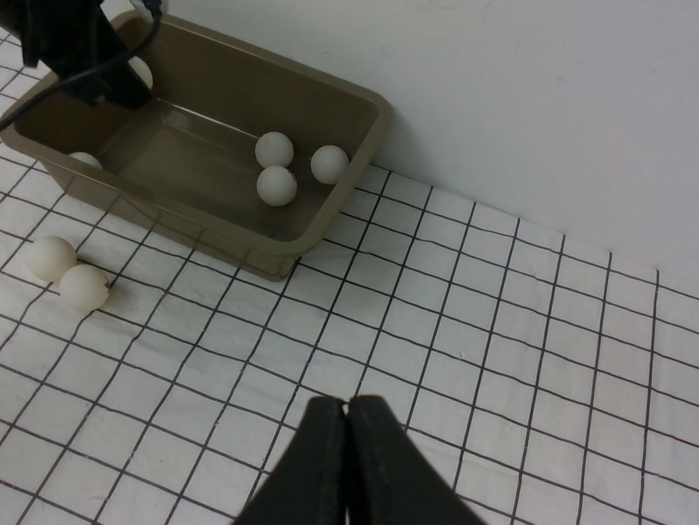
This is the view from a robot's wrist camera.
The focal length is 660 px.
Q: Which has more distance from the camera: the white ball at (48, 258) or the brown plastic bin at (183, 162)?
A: the brown plastic bin
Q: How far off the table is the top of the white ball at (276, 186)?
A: 5 cm
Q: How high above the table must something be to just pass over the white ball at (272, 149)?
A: 4 cm
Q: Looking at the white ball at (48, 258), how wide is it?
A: 4 cm
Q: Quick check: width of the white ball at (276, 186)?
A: 4 cm
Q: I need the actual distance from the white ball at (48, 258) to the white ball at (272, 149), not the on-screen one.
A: 24 cm
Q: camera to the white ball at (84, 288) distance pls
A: 57 cm
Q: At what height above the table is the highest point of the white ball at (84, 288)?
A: 3 cm
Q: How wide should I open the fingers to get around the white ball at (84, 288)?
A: 4 cm
